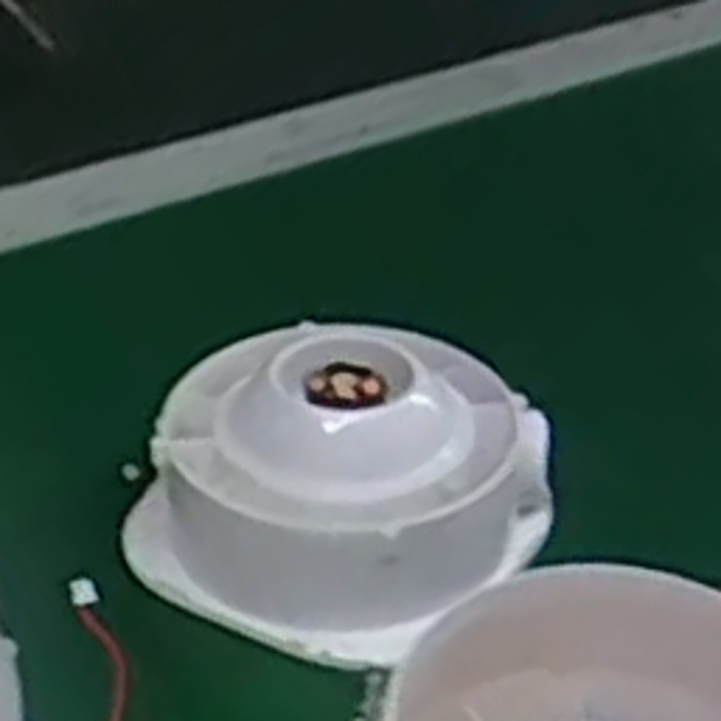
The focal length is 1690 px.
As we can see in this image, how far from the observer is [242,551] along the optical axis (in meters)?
0.608

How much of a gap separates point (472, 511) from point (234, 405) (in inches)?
3.70

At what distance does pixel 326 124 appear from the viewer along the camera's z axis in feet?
3.045

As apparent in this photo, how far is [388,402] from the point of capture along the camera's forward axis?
605mm

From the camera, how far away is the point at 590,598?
0.462 m

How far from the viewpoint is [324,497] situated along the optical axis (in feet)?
1.898

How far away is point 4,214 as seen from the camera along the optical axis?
2.636 ft

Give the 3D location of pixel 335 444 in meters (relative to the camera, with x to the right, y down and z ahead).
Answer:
(-0.008, 0.029, 0.594)

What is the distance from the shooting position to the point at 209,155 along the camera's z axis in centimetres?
90.6

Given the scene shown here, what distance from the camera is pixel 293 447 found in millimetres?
594

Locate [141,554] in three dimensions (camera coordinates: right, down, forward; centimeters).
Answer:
(-7.8, 6.9, 61.9)

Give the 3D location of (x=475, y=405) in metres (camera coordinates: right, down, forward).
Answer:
(0.043, 0.017, 0.629)

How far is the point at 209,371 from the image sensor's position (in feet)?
2.115
